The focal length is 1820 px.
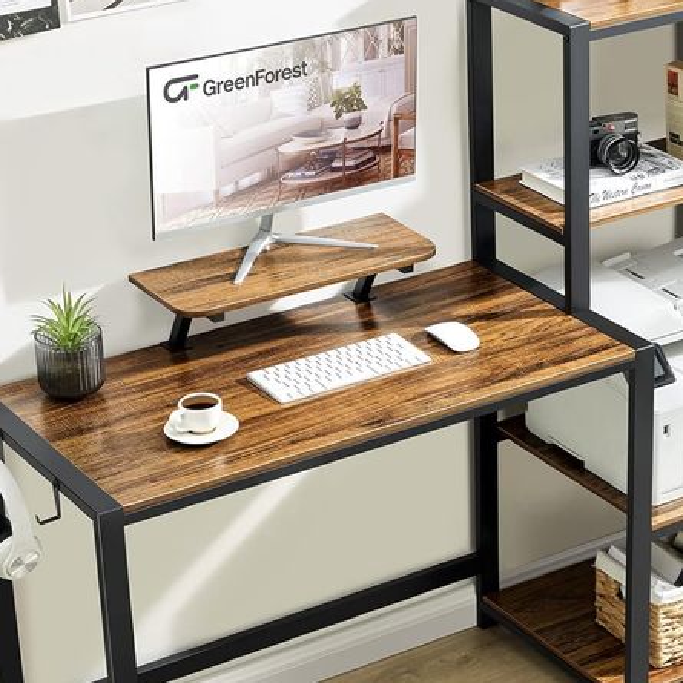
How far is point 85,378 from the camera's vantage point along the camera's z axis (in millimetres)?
3028

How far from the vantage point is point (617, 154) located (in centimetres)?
332

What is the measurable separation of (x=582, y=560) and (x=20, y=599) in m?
1.27

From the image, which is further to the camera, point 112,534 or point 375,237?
point 375,237

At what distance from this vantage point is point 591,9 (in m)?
3.16

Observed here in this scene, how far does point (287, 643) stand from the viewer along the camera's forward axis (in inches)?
143

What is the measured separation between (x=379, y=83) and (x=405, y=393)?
1.86 feet

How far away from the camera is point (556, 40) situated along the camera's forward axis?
3506 mm

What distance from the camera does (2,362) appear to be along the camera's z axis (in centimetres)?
315

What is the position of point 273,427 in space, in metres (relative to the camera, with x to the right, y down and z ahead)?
(-0.11, 0.14, 2.91)

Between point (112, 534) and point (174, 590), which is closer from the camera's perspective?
point (112, 534)

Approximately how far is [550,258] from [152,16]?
3.32ft

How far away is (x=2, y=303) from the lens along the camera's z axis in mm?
3117

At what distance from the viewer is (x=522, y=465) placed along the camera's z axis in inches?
149

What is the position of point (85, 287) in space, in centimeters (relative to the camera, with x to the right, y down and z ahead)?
(-44, -9, 318)

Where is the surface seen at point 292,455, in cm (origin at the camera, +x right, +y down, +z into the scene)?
(-8, 18, 281)

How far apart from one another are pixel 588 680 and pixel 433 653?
38 centimetres

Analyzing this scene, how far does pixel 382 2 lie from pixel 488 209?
0.44 m

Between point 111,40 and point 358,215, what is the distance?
59 centimetres

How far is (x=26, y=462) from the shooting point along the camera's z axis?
10.3ft

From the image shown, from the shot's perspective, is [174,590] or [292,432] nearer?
[292,432]
